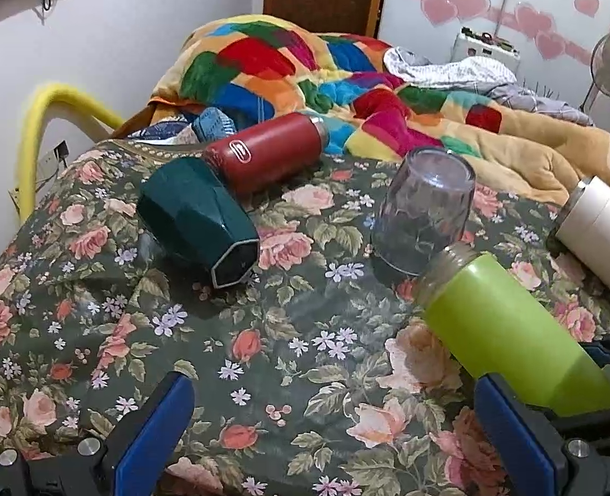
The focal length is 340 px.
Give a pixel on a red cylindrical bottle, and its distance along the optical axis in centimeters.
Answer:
(267, 151), 29.1 centimeters

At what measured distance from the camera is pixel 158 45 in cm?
142.1

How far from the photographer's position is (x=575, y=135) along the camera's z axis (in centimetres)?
53.5

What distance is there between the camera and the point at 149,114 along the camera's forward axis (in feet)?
2.381

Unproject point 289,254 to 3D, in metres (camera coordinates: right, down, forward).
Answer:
(-0.013, 0.005, 0.272)

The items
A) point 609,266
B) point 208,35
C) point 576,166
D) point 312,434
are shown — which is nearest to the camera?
point 312,434

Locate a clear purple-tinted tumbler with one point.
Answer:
(424, 212)

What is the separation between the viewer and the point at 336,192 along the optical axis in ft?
1.074

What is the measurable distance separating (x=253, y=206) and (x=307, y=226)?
57 millimetres

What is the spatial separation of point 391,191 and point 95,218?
331 millimetres

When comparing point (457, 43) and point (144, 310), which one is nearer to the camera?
point (144, 310)

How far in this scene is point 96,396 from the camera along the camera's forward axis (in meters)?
0.183

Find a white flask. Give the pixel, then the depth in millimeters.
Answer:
(603, 234), 227 millimeters

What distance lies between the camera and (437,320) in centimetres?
18.2

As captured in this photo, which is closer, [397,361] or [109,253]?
[397,361]

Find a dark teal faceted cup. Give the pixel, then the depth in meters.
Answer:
[198, 223], 0.214 meters

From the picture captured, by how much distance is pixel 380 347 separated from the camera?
215 mm

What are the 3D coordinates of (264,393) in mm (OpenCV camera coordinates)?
(-26, 88, 193)

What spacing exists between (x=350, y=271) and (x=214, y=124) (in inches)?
17.91

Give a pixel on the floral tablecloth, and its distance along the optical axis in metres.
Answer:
(278,366), 0.206 metres

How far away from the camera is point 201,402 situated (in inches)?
7.40

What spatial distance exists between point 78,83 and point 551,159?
1547 millimetres
